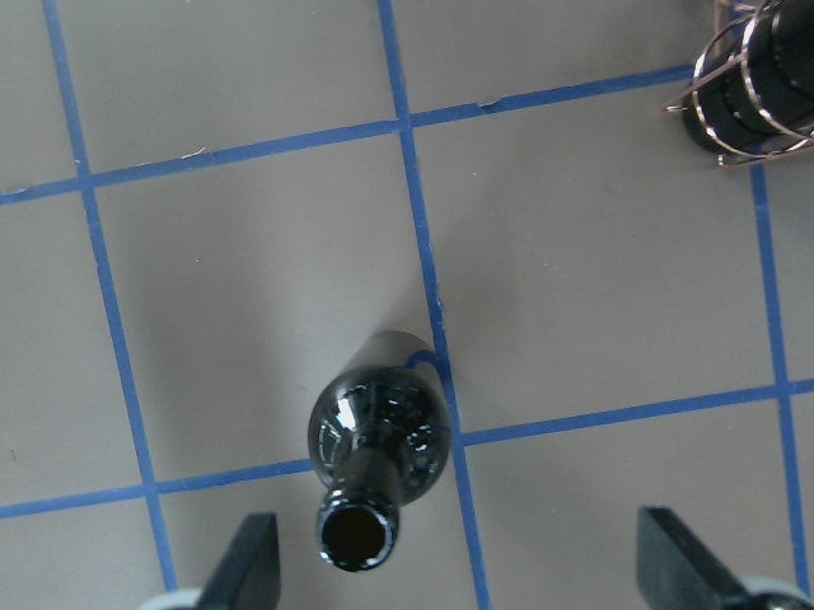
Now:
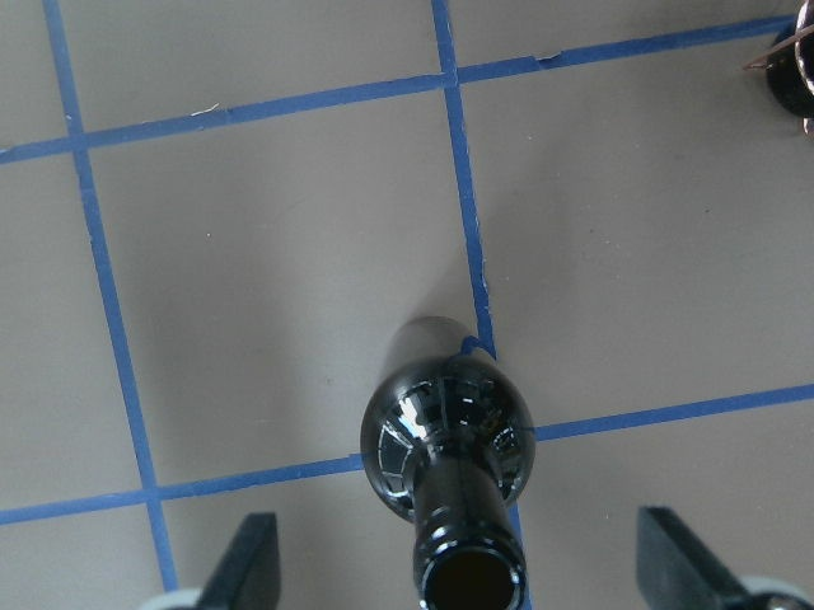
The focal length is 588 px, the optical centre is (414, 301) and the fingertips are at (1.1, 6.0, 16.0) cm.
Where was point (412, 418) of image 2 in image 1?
[346, 416]
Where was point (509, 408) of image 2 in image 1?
[428, 410]
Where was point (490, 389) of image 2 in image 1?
[414, 394]
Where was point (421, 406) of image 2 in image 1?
[355, 405]
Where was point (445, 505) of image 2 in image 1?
[347, 476]
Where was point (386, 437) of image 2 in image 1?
[325, 432]
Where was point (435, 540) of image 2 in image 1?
[332, 498]
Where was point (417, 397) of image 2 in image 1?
[353, 398]
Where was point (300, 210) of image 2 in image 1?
[277, 239]
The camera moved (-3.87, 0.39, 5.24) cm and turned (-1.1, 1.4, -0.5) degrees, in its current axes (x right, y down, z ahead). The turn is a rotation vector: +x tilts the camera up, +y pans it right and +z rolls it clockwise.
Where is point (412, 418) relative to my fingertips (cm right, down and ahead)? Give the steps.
In image 1: (346, 416)
Lens distortion: small
Corrected for the turn = (346, 416) rotated by (1.1, -1.4, 0.5) degrees = (331, 404)
Disparity in x = 331 - 412 = -81 px
Pixels from centre = 331 - 414 = -83 px
Depth = (focal length × move right - pixels from centre × move ahead) / disparity = (588 × (-3.87) - (-83) × 5.24) / (-81) = (-2275.56 - (-434.92)) / (-81) = -1840.64 / (-81) = 22.7 cm
Right of the camera = (x - centre x) × depth / focal length = (412 - 414) × 22.7 / 588 = -0.1 cm
Down from the camera = (y - centre y) × depth / focal length = (418 - 301) × 22.7 / 588 = 4.5 cm
From the fingertips = (right, down, depth) - fingertips = (-0.1, 4.5, 22.7) - (1.1, 6.0, 16.0) = (-1.2, -1.5, 6.7) cm
Between the fingers? no
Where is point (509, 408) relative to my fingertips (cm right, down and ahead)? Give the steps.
In image 1: (428, 410)
Lens distortion: small
Corrected for the turn = (428, 410) rotated by (1.1, -1.4, 0.5) degrees = (413, 398)
Disparity in x = 413 - 509 = -96 px
Pixels from centre = 413 - 414 = -1 px
Depth = (focal length × move right - pixels from centre × move ahead) / disparity = (588 × (-3.87) - (-1) × 5.24) / (-96) = (-2275.56 - (-5.24)) / (-96) = -2270.32 / (-96) = 23.6 cm
Right of the camera = (x - centre x) × depth / focal length = (509 - 414) × 23.6 / 588 = 3.8 cm
Down from the camera = (y - centre y) × depth / focal length = (408 - 301) × 23.6 / 588 = 4.3 cm
From the fingertips = (right, down, depth) - fingertips = (3.8, 4.3, 23.6) - (1.1, 6.0, 16.0) = (2.7, -1.7, 7.6) cm
Between the fingers? no
